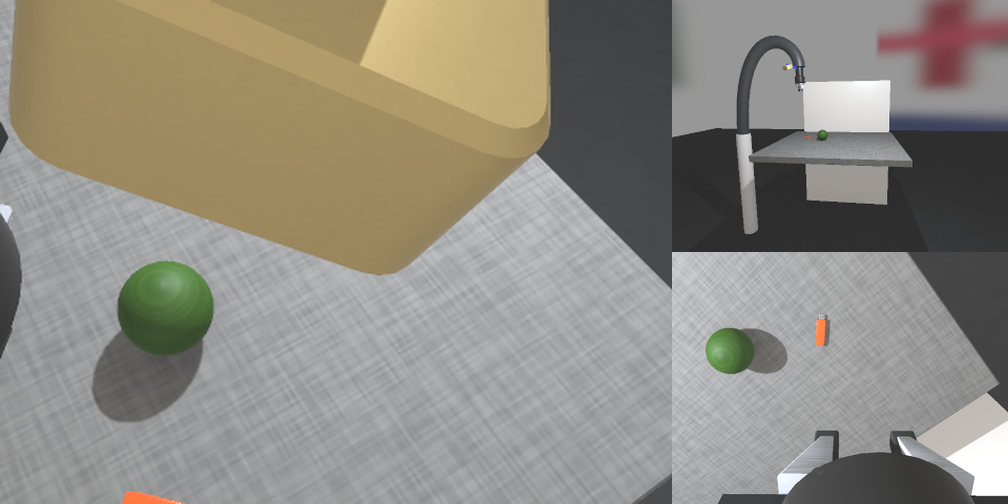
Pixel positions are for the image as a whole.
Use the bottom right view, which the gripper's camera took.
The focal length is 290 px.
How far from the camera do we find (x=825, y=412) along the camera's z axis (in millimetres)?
469

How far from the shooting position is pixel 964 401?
45.6 cm

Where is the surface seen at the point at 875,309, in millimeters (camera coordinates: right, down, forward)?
(50, -94, 407)

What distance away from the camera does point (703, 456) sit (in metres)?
0.508

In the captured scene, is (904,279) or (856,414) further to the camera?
(856,414)

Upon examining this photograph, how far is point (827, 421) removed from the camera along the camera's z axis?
0.475 m

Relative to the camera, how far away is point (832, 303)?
0.406m

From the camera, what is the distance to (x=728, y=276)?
396 millimetres

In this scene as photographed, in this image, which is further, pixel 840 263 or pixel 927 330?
pixel 927 330

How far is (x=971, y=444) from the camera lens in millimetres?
689

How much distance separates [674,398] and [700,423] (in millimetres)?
56

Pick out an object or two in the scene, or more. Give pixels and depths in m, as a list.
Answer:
- plug (820,330): 0.413 m
- ball (729,350): 0.372 m

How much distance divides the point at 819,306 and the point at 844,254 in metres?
0.076

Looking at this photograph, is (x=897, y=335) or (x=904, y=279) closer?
(x=904, y=279)

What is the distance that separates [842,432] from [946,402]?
0.171 meters

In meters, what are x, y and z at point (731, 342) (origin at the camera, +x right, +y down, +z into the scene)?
(-0.138, -0.046, 0.374)

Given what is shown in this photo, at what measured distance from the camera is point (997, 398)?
119.3 centimetres

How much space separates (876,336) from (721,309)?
223mm
